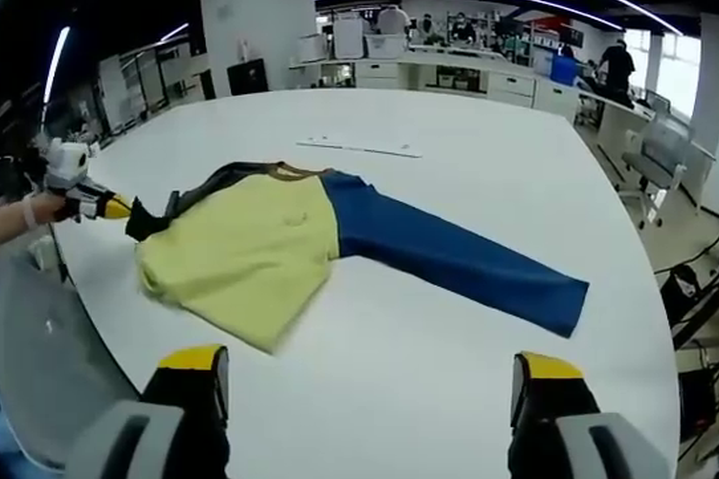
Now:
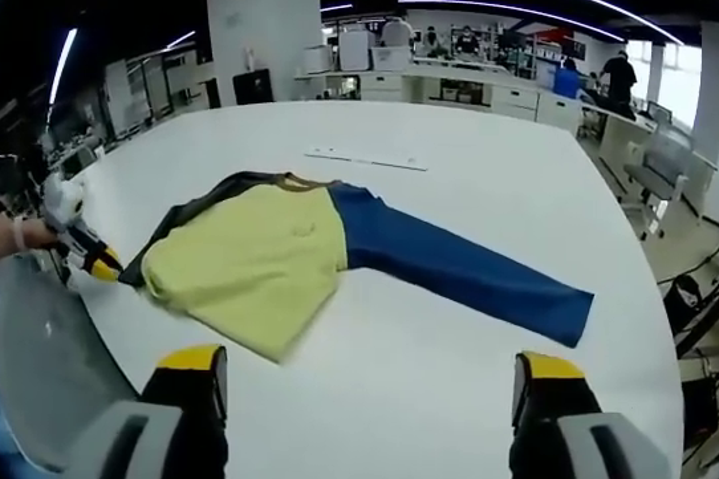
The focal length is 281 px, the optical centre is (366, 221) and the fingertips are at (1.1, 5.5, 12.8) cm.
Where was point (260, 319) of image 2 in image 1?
[252, 310]
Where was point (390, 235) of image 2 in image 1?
[382, 223]
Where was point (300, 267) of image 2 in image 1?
[292, 256]
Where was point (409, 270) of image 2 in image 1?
[401, 257]
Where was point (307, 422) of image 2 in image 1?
[299, 413]
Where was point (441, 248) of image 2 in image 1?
[433, 236]
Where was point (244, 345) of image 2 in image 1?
[237, 336]
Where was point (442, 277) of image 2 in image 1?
[434, 265]
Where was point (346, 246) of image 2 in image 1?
[338, 234]
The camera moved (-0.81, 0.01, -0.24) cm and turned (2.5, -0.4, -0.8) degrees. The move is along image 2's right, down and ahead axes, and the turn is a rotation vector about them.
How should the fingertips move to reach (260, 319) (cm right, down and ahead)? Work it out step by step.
Match in image 1: (252, 310)
Lens distortion: small
With the camera's turn undone = (252, 310) rotated by (-2.5, 0.4, 0.8) degrees = (251, 322)
Disparity in x = 251 − 260 = -9 px, too small to triangulate
Depth by eye ≈ 27.2 cm
Right of the camera ≈ -11.3 cm
Down from the camera ≈ 10.4 cm
Offset = (right, down, depth) − fingertips = (-11.3, 10.4, 27.2) − (1.1, 5.5, 12.8) = (-12.4, 4.9, 14.4) cm
Would the fingertips close on that exact spot? no
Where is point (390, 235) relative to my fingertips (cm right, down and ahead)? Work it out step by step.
Match in image 1: (382, 223)
Lens distortion: small
With the camera's turn undone = (382, 223) rotated by (-2.5, 0.4, 0.8) degrees = (384, 236)
Disparity in x = 384 − 390 = -6 px, too small to triangulate
Depth by eye ≈ 37.1 cm
Right of the camera = (x − centre x) × depth / focal length = (390 − 366) × 37.1 / 281 = 3.2 cm
Down from the camera = (y − centre y) × depth / focal length = (235 − 221) × 37.1 / 281 = 1.8 cm
Offset = (right, down, depth) − fingertips = (3.2, 1.8, 37.1) − (1.1, 5.5, 12.8) = (2.1, -3.7, 24.3) cm
Would the fingertips close on that exact spot? no
